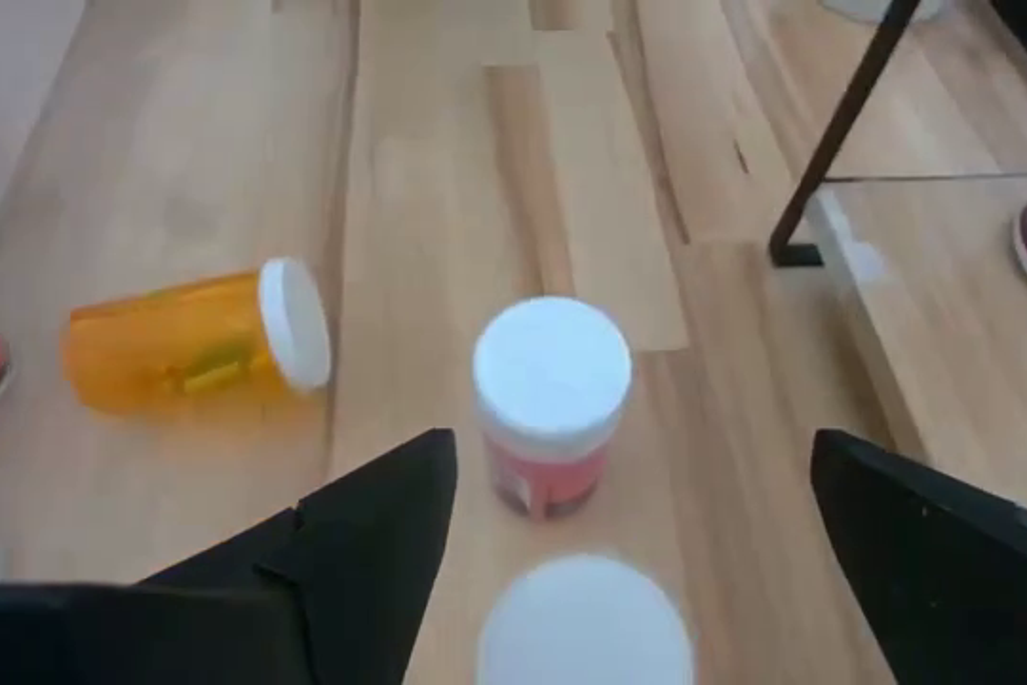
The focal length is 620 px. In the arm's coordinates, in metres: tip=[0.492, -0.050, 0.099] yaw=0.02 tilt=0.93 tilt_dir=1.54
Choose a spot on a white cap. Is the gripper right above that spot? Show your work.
White cap: pixel (584, 628)
Where the gripper would land: (597, 580)
Error right in the picture ≈ -0.007 m
Error up in the picture ≈ -0.023 m
Picture right, in the arm's axes = (cos(yaw), sin(yaw)) = (cos(0.02), sin(0.02)) = (1.000, 0.020)
Picture up, in the arm's axes = (-sin(yaw), cos(yaw)) = (-0.020, 1.000)
Move = error right × picture right + error up × picture up = -0.007 × (1.000, 0.020) + (-0.023) × (-0.020, 1.000) = (-0.007, -0.023) m
New position = tip + move = (0.492, -0.050) + (-0.007, -0.023) = (0.485, -0.073) m
Distance to move = √((-0.007)² + (-0.023)²) = 0.024 m
Lined up (within 0.02 m)? 0.024 ≥ 0.02, so no
